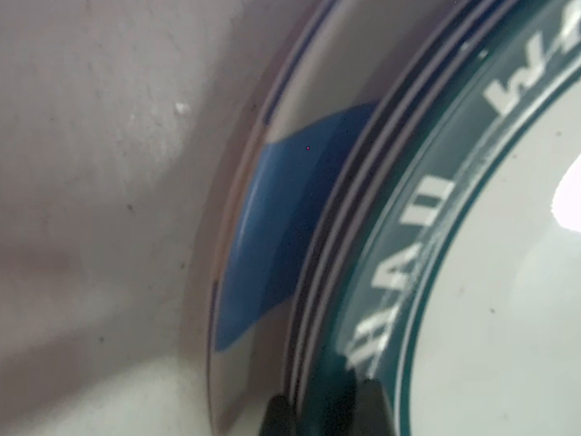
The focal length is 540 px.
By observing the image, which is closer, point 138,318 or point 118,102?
point 118,102

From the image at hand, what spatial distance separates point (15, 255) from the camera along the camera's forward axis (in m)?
0.092

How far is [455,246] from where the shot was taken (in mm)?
99

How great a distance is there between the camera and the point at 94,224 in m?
0.096

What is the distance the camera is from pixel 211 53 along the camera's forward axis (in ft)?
0.298

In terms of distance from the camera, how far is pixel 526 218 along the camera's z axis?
4.03 inches

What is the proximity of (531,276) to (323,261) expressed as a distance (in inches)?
1.83

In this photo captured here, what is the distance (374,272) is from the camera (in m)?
0.083

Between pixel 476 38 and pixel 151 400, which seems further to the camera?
pixel 151 400

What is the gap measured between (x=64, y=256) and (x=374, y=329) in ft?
0.180

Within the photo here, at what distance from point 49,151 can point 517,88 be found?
0.243ft

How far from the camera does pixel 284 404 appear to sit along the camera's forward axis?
9.5cm

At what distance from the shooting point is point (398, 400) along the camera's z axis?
0.107m

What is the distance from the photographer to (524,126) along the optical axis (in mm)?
88

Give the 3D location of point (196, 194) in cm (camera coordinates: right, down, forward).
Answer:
(-1.8, -0.5, 10.2)

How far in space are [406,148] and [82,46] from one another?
0.052m

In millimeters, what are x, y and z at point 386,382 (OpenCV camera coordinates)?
(17, 26, 101)

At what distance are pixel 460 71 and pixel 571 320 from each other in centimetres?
6.6

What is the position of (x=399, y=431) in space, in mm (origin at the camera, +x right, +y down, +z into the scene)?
(21, 37, 110)

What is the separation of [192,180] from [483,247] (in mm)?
55
